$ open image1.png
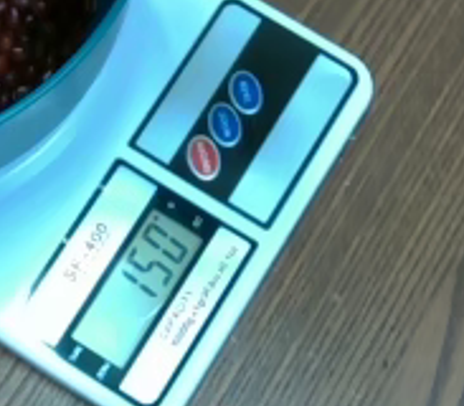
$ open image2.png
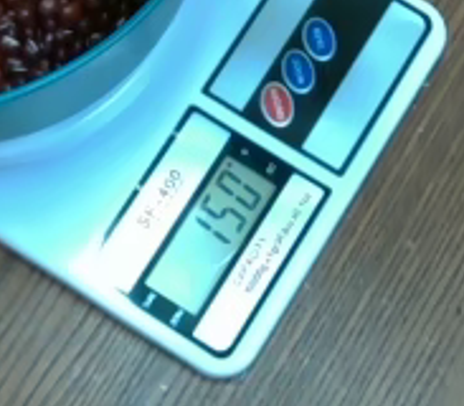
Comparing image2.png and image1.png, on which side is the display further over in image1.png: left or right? left
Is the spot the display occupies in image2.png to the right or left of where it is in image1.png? right
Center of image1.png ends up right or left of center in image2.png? right
